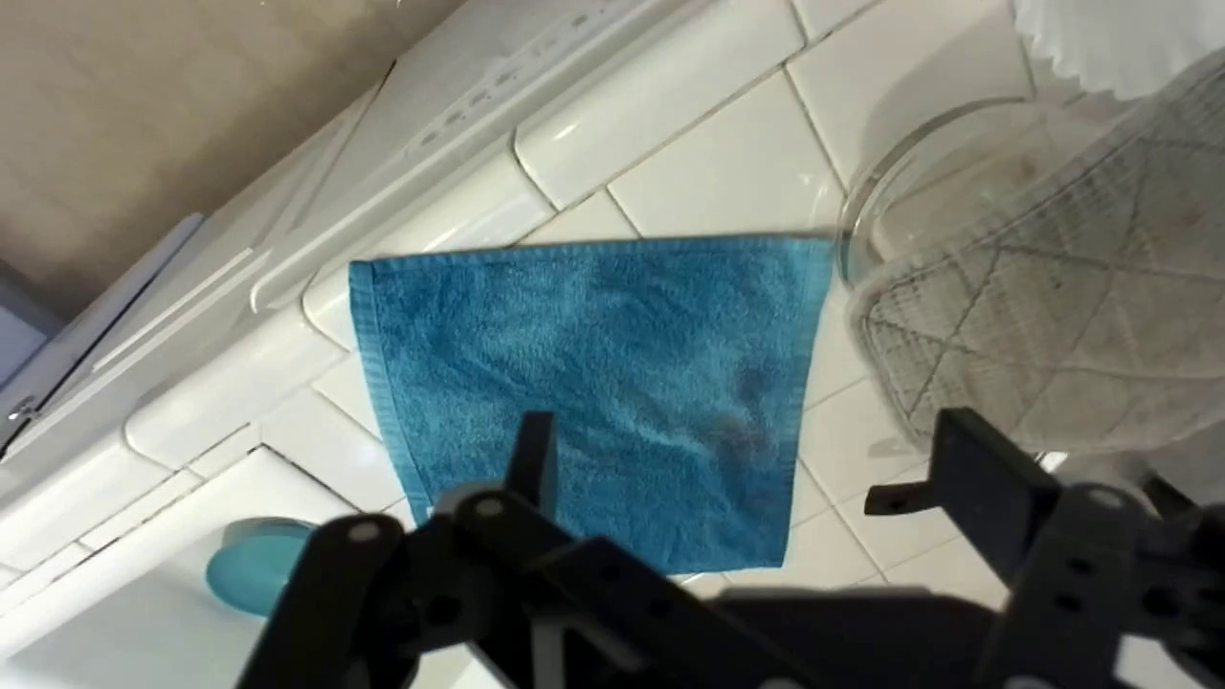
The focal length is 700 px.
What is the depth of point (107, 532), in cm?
49.0
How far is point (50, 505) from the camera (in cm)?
47.0
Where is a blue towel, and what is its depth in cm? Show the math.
Location: (593, 355)
Edge pixels: (377, 419), (803, 400)
Apparent size = sqrt((803 - 377)^2 + (419 - 400)^2) = 426 px
True size ≈ 28.6 cm
Distance = focal length * true size / apparent size = 700 * 28.6 / 426 = 47.0 cm
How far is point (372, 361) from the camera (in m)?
0.427
